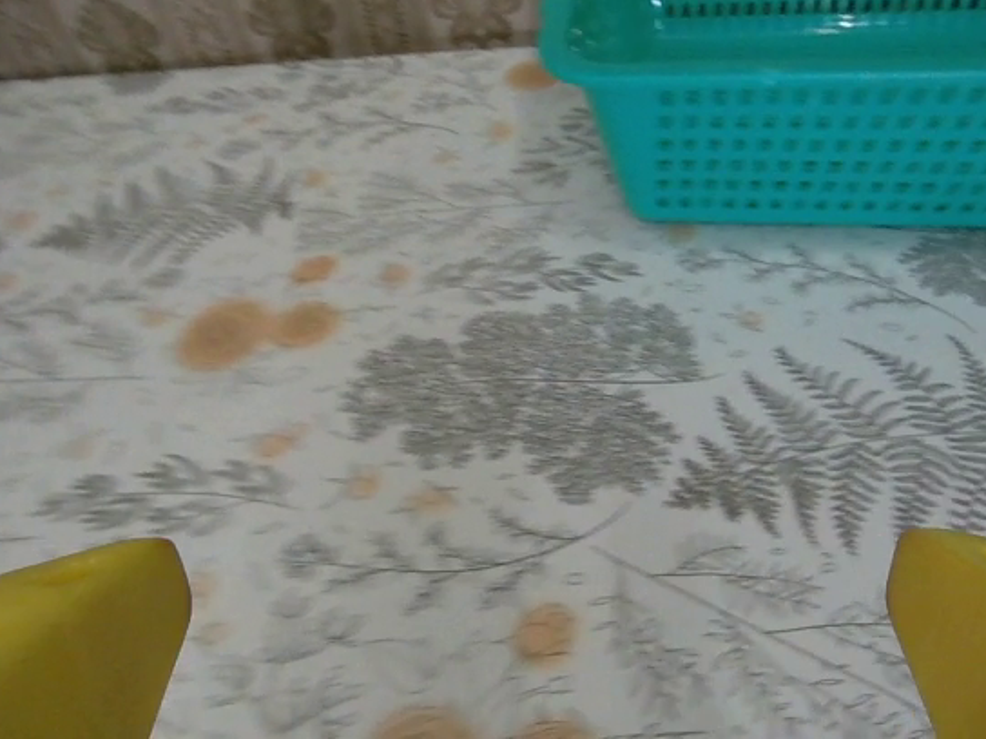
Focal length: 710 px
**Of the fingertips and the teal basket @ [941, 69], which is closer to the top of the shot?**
the teal basket @ [941, 69]

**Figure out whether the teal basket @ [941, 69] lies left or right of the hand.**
right

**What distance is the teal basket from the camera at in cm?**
24.9

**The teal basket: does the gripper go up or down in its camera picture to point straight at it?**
up

